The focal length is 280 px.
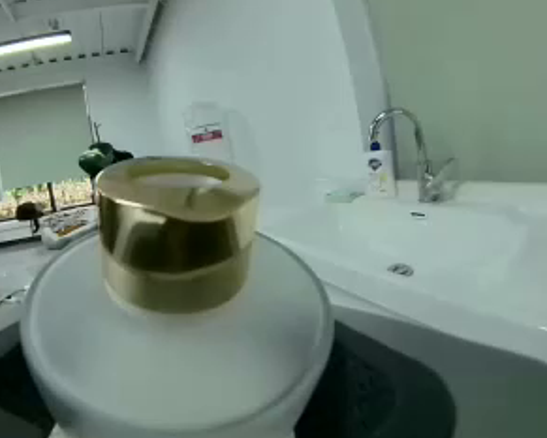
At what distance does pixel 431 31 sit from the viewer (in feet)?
2.656

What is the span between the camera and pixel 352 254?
904 millimetres

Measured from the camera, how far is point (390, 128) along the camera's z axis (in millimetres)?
1066

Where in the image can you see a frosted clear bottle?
(173,346)

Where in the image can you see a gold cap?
(177, 232)

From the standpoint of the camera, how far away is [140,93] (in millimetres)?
3808

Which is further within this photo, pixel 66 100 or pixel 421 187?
pixel 66 100

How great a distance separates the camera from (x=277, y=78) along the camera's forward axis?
1.284m

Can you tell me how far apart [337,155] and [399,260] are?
480 millimetres

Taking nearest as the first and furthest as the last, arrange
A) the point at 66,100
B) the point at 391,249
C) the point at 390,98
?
the point at 391,249
the point at 390,98
the point at 66,100

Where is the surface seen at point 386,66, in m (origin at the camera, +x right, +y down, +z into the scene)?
(0.451, -0.539, 0.995)

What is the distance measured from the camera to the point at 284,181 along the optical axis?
4.868 ft

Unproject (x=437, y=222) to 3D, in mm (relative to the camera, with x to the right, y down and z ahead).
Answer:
(422, 20, 744)

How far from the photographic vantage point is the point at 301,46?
42.73 inches

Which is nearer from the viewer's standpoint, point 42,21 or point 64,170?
point 42,21

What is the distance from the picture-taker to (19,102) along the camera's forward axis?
291.8 centimetres

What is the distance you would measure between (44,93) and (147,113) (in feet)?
5.734

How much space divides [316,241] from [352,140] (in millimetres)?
400

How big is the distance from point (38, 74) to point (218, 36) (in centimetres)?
354.1
